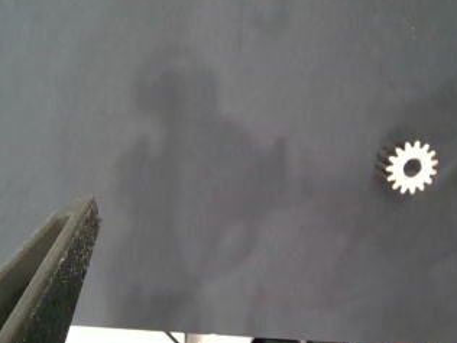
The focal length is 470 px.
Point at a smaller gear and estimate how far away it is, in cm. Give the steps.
Pixel: (408, 161)
Endpoints: (379, 172), (437, 164)
Span in pixels = √((437 - 379)² + (172 - 164)²) = 59 px
Actual span ≈ 4.5 cm
Depth = focal length × actual span / span in pixels = 470 × 4.5 / 59 = 35.8 cm
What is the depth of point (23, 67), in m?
0.338
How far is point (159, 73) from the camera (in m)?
0.349
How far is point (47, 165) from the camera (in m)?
0.363
